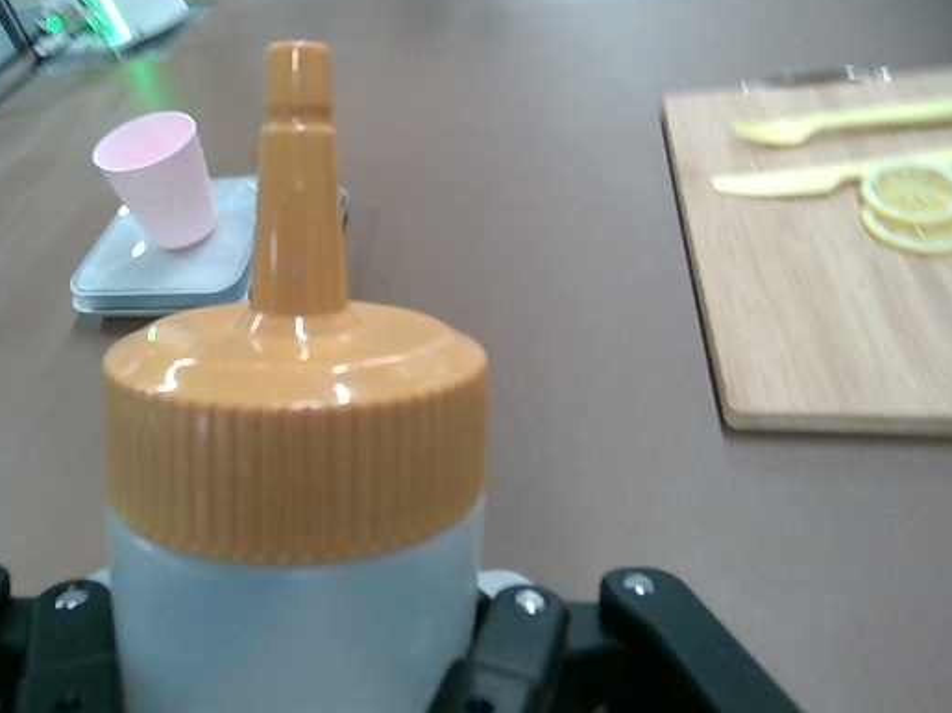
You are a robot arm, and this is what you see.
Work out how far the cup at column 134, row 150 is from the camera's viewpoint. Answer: 53.9 centimetres
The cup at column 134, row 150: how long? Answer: 10.4 centimetres
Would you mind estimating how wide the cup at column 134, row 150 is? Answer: 6.6 centimetres
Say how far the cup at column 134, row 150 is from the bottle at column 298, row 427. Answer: 50.1 centimetres
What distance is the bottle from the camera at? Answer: 8.0 centimetres
